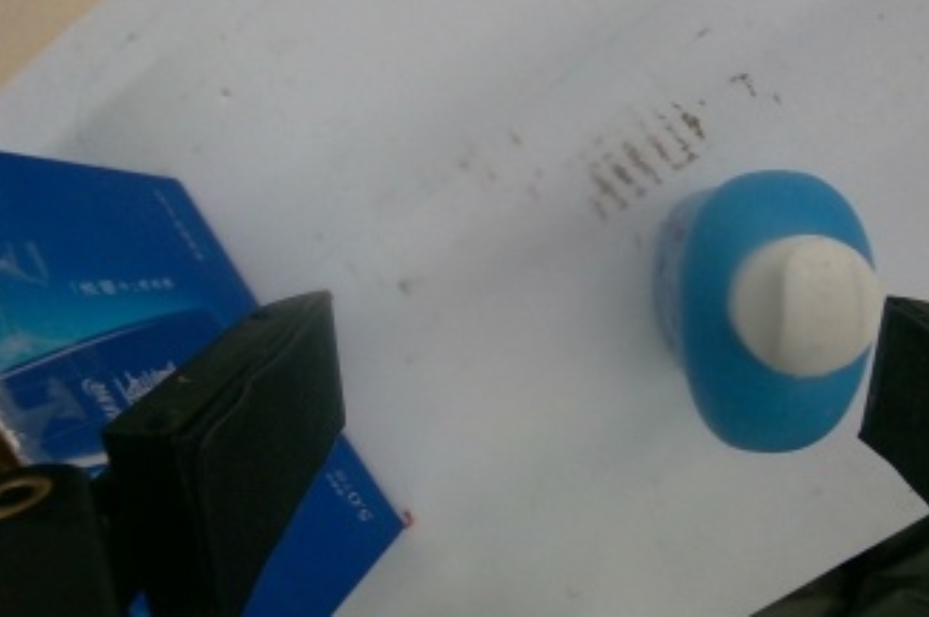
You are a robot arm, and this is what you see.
Input: Does the white cap fit in 10 mm of space side to side? Return a boolean.
Output: False
Input: Out of the white cap and the box, which is closer in? Answer in a sentence.
Output: For the white cap versus the box, closer to the camera is the white cap.
